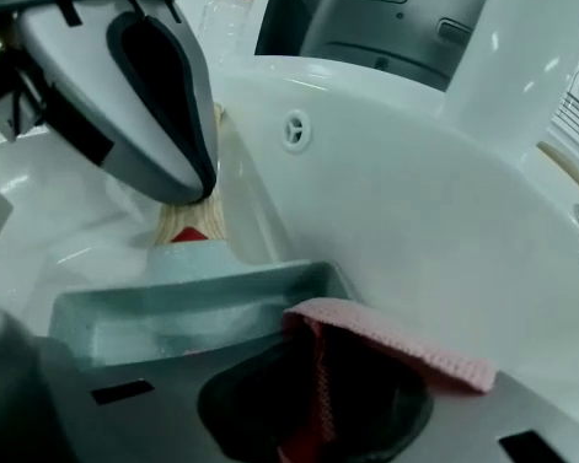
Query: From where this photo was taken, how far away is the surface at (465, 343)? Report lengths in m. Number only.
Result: 0.056
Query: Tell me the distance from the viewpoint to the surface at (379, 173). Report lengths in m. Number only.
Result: 0.076
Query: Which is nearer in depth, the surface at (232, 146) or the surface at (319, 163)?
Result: surface at (319, 163)
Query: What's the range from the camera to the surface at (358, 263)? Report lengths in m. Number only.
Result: 0.095
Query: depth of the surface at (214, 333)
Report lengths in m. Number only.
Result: 0.097
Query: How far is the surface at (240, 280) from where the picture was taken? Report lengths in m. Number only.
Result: 0.094
